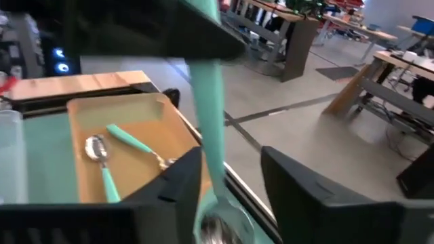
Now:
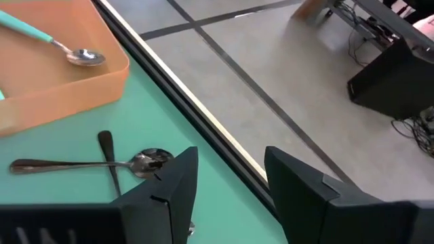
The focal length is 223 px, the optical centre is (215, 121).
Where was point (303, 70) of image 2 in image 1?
[342, 163]
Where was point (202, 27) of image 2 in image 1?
[240, 124]
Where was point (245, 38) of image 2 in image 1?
[280, 133]
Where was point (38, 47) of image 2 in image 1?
[141, 156]
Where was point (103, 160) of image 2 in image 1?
out of view
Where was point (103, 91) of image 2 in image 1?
hidden
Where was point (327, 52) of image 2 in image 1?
[364, 145]
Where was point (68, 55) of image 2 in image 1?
[160, 164]
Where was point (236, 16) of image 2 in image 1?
[270, 114]
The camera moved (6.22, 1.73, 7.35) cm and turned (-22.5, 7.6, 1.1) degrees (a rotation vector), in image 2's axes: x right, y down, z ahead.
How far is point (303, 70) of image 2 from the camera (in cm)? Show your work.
Match in image 1: (342, 163)
Lens distortion: small
With the camera's turn undone = (342, 163) rotated by (22.5, -7.6, -1.1) degrees = (306, 72)
Disparity in x = 306 − 303 = 3 px, too small to triangulate
Depth ≈ 200.0 cm
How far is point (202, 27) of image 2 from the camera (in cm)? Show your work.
Match in image 1: (240, 124)
Lens distortion: small
With the camera's turn undone = (240, 124) rotated by (22.5, -7.6, -1.1) degrees = (210, 32)
Disparity in x = 210 − 202 = 8 px, too small to triangulate
Depth ≈ 188.1 cm
